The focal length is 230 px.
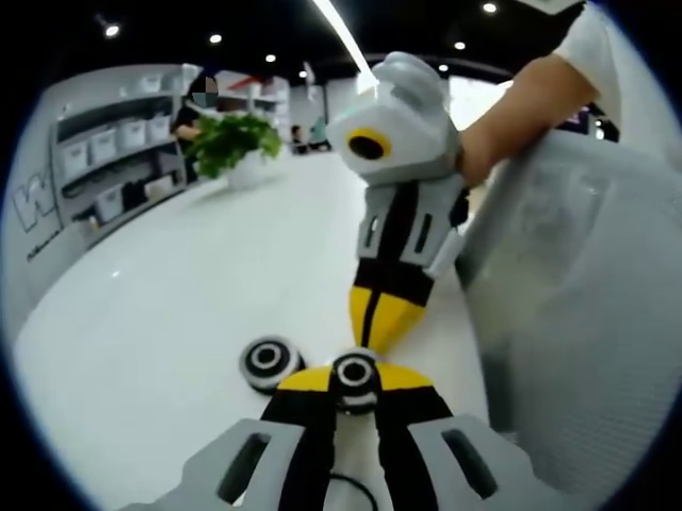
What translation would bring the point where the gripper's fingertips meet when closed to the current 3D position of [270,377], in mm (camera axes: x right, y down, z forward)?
(-51, 12, 4)

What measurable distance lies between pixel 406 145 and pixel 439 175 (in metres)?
0.032

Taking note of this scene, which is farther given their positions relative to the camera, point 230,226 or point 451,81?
point 451,81

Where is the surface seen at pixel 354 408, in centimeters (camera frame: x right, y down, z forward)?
(0.3, 8.3, 11.0)

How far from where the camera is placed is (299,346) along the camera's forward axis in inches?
6.41

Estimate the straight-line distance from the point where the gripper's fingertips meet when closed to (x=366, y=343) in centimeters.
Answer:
3.1

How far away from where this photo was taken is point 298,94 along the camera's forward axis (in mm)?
3947

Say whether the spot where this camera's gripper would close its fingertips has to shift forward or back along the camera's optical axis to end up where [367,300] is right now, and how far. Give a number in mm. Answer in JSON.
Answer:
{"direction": "forward", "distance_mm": 34}

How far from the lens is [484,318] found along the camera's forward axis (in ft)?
0.650

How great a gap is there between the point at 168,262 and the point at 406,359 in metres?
0.379

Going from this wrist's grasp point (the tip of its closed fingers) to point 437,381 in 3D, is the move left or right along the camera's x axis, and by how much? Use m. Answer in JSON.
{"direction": "right", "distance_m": 0.056}

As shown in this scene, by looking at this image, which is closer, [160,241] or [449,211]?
[449,211]

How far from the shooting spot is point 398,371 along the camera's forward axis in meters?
0.098

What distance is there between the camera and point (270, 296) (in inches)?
8.48

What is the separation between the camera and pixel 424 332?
16.6 centimetres

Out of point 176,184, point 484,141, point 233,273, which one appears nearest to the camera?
point 484,141

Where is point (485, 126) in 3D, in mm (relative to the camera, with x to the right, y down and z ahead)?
(138, -137, 168)

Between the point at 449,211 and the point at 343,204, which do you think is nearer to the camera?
the point at 449,211

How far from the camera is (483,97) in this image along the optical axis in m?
3.325

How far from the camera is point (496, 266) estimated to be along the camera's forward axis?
20.6cm

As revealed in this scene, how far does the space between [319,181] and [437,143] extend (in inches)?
23.68

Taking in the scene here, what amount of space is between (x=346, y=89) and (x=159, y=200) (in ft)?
14.344

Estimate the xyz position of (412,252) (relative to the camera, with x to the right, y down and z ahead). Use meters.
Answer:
(0.039, -0.005, 0.134)

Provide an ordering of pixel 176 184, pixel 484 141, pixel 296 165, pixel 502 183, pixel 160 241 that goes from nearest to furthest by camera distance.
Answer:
pixel 484 141, pixel 502 183, pixel 160 241, pixel 296 165, pixel 176 184

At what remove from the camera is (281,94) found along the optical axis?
3.276m

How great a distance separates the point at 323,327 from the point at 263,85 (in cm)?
428.1

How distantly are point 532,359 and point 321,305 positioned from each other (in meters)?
0.197
